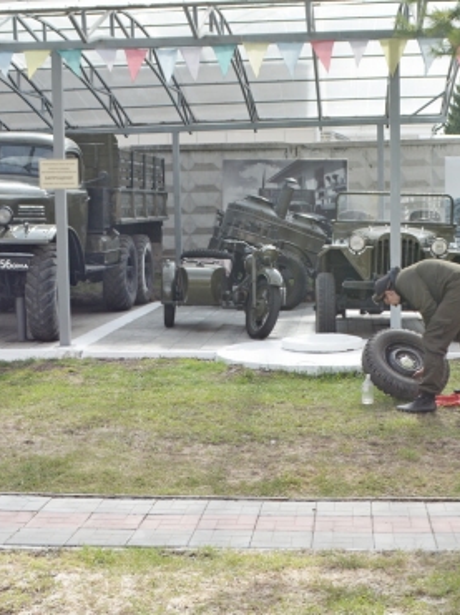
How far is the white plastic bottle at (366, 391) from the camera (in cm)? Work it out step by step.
Edge pixels: (367, 374), (367, 405)
True size ≈ 24.6 cm
Size in pixels = 405 - 374 = 31 px
Focal length ≈ 1070 px
Distance = focal length * true size / size in pixels = 1070 * 24.6 / 31 = 849.1 cm
